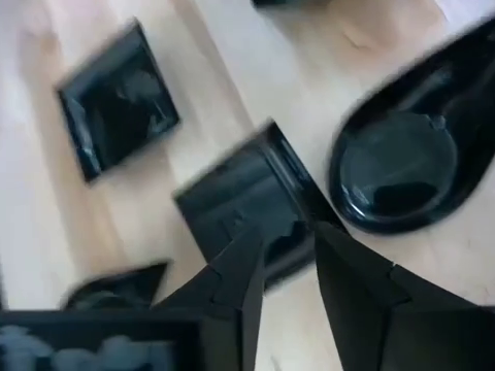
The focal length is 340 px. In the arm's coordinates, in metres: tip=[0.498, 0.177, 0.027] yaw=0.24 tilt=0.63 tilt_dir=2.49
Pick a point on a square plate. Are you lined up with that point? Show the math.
Square plate: at (257, 206)
Going straight down, the gripper lands at: (321, 236)
Gap right in the picture ≈ -0.027 m
Gap up in the picture ≈ 0.013 m
Picture right, in the arm's axes = (cos(yaw), sin(yaw)) = (cos(0.24), sin(0.24)) = (0.971, 0.238)
Picture up, in the arm's axes = (-sin(yaw), cos(yaw)) = (-0.238, 0.971)
Move = gap right * picture right + gap up * picture up = -0.027 * (0.971, 0.238) + 0.013 * (-0.238, 0.971) = (-0.029, 0.006) m
New position = tip + move = (0.498, 0.177) + (-0.029, 0.006) = (0.469, 0.183) m
Length of the move = sqrt((-0.029)^2 + 0.006^2) = 0.030 m
Lined up (within 0.02 m)? 0.030 >= 0.02, so no
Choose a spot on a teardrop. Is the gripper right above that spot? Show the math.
Teardrop: at (421, 144)
Going straight down, the gripper lands at: (321, 236)
Gap right in the picture ≈ 0.039 m
Gap up in the picture ≈ 0.033 m
Picture right, in the arm's axes = (cos(yaw), sin(yaw)) = (cos(0.24), sin(0.24)) = (0.971, 0.238)
Picture up, in the arm's axes = (-sin(yaw), cos(yaw)) = (-0.238, 0.971)
Move = gap right * picture right + gap up * picture up = 0.039 * (0.971, 0.238) + 0.033 * (-0.238, 0.971) = (0.030, 0.041) m
New position = tip + move = (0.498, 0.177) + (0.030, 0.041) = (0.528, 0.218) m
Length of the move = sqrt(0.030^2 + 0.041^2) = 0.051 m
Lined up (within 0.02 m)? 0.051 >= 0.02, so no
